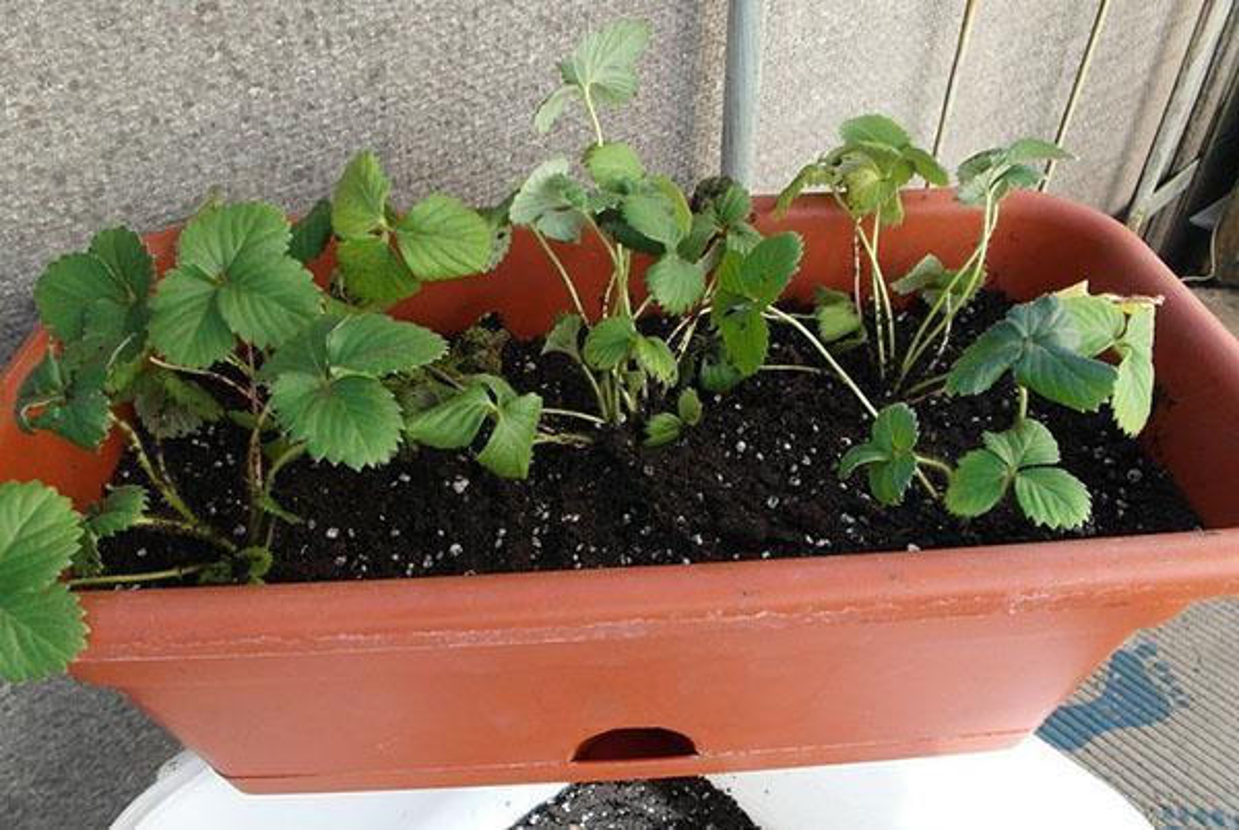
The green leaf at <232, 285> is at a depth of 67 centimetres.
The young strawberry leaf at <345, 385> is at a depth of 66 centimetres.
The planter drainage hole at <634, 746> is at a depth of 78 centimetres.
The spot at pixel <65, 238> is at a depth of 77 centimetres.
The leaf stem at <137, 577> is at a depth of 69 centimetres.
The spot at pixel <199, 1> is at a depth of 76 centimetres.
